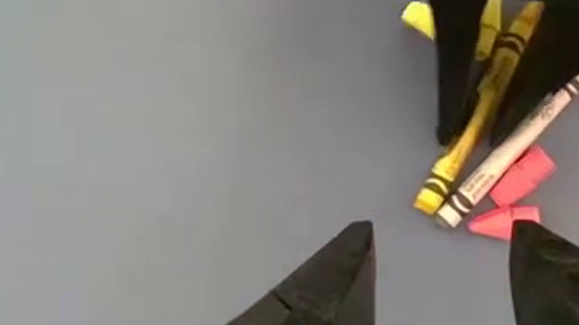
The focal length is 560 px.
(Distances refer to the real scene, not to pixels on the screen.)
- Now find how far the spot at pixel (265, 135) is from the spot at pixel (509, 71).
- 93 mm
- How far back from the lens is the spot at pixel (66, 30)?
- 239 mm
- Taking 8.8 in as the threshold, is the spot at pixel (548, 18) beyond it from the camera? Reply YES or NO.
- NO
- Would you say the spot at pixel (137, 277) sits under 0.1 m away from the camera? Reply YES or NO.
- NO
